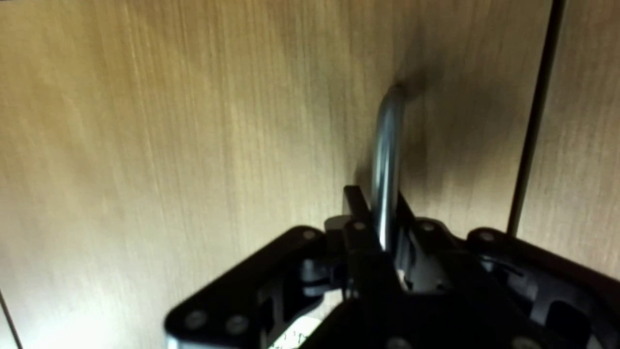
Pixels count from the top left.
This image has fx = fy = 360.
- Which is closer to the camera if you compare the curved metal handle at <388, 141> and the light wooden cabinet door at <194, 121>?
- the curved metal handle
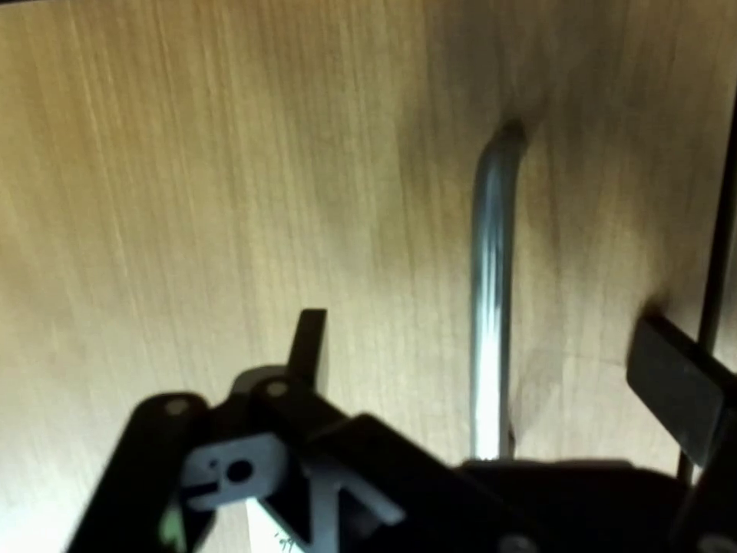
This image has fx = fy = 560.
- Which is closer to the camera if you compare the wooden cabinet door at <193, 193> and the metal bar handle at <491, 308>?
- the metal bar handle
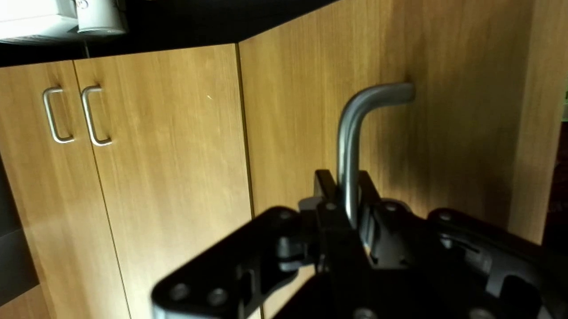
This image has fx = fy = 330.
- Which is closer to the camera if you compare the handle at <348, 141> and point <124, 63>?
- the handle at <348, 141>
